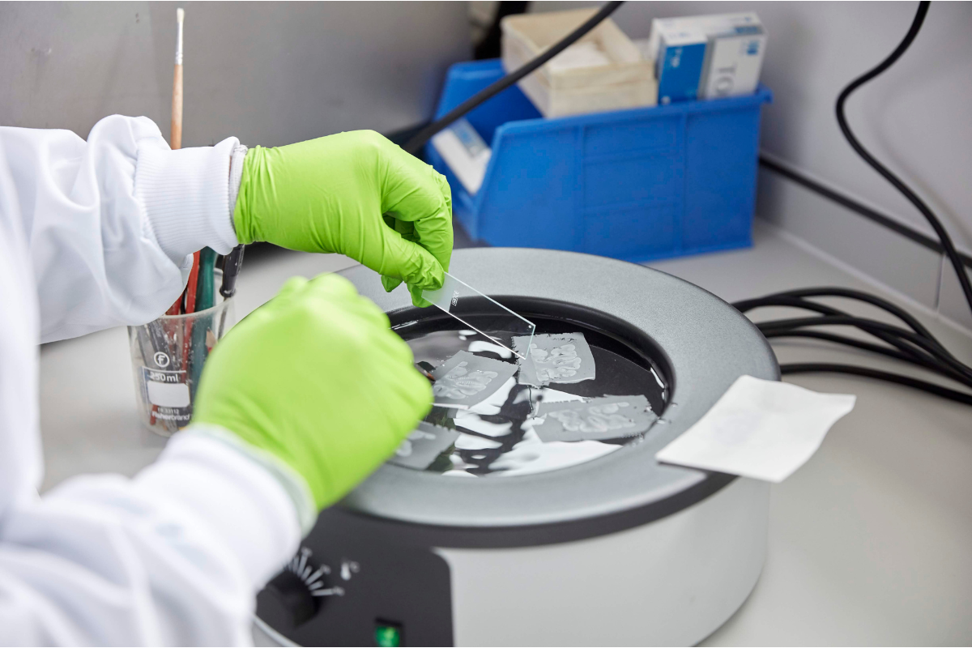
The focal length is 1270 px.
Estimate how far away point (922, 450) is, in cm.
76.8
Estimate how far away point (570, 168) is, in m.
0.96
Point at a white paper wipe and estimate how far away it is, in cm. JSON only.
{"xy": [758, 430], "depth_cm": 62.2}
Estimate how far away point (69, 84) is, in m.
0.86
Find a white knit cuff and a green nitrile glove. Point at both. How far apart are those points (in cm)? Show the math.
White knit cuff: pixel (230, 500), depth ≈ 52.1 cm
Green nitrile glove: pixel (315, 384), depth ≈ 56.8 cm
Offset in the image plane ≈ 5.3 cm
Depth offset = 56.8 − 52.1 = 4.7 cm
Total distance = √(offset in the image plane² + depth offset²) = √(5.3² + 4.7²) = 7.1 cm
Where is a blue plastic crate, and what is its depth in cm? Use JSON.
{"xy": [609, 173], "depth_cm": 97.6}
